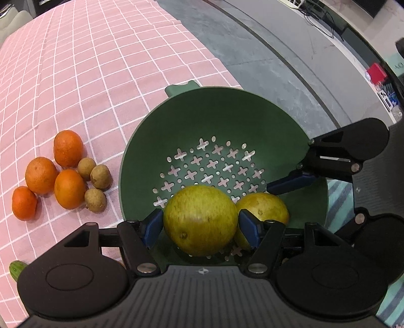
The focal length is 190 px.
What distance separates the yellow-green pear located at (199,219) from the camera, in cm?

About 13.1 centimetres

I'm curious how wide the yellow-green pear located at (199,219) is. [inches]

About 2.3 inches

